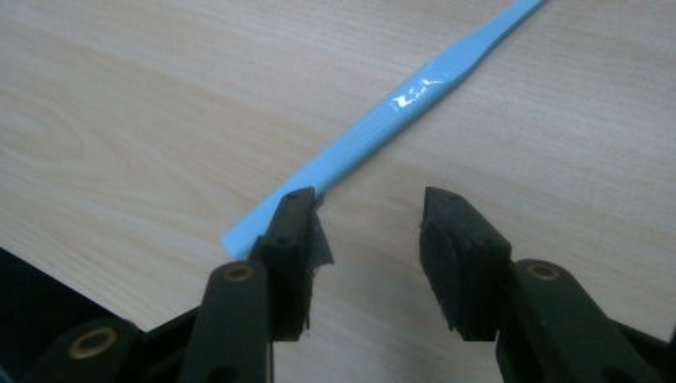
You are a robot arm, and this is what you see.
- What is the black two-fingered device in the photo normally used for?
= It is normally used for grasping and holding objects.
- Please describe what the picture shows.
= The picture shows two black gripper fingers above a light wood-grain surface on which a long, light blue, plastic-looking handle with a ribbed grip is lying.
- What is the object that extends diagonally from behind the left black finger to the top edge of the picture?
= A light blue plastic handle
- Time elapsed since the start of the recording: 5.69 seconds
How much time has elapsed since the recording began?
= The elapsed time is 5.69 seconds.
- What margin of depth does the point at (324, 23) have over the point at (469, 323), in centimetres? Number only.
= 6.3
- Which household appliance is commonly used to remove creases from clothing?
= An iron
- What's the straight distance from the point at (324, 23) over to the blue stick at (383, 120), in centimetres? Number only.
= 4.7
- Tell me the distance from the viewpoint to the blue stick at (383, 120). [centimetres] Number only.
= 12.5
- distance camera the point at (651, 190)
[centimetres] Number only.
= 11.1
